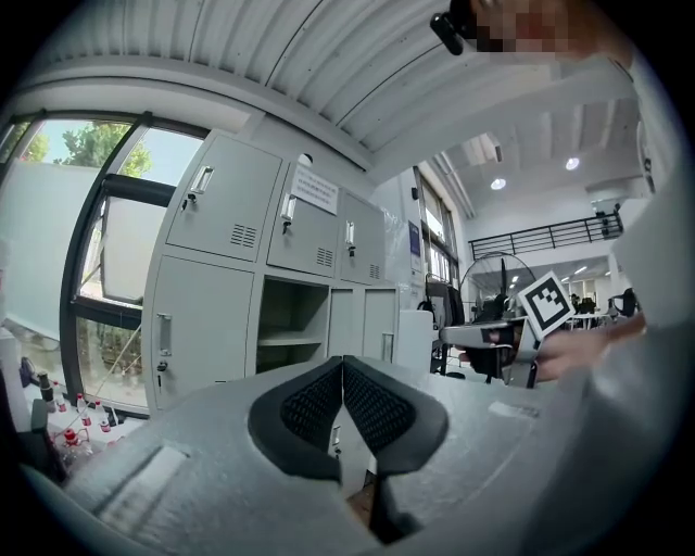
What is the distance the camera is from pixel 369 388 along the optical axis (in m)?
0.076

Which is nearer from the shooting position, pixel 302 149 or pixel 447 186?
pixel 302 149

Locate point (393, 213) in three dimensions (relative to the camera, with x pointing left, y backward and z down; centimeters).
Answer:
(-58.1, -186.5, -75.7)

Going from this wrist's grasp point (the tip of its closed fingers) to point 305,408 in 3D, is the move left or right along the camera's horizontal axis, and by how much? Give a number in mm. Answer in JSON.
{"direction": "left", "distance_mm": 27}

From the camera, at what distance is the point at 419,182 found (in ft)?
10.823

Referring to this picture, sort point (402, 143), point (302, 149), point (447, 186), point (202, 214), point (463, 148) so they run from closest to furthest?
1. point (202, 214)
2. point (302, 149)
3. point (402, 143)
4. point (463, 148)
5. point (447, 186)

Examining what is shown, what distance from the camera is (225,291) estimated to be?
389mm

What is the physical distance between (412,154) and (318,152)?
2.818 feet

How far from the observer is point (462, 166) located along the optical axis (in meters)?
3.710

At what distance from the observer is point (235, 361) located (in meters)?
0.376

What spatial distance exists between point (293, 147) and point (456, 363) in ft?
12.045

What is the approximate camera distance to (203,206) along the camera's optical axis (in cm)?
36.1

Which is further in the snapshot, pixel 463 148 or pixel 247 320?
pixel 463 148

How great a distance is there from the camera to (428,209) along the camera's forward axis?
371.7cm

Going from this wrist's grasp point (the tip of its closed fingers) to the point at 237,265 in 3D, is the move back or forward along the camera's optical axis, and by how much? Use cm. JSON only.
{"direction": "forward", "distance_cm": 30.6}

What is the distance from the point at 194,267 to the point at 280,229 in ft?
0.913

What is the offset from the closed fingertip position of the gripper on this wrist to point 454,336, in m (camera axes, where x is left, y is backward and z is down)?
(-0.155, -0.101, 0.037)

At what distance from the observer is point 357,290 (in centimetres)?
56.0

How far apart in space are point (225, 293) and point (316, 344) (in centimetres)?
40.7

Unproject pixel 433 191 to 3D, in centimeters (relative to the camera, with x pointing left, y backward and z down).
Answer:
(-274.1, -440.6, -262.2)

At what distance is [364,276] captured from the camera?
0.745 meters

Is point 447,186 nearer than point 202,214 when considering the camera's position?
No

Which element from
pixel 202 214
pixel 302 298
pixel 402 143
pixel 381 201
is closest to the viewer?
pixel 202 214

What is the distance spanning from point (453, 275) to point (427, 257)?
80.12 inches

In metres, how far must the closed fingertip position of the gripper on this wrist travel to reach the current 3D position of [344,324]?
0.480

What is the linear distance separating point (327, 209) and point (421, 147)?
1275mm

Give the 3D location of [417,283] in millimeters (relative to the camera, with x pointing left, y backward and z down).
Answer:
(-951, -2058, 106)
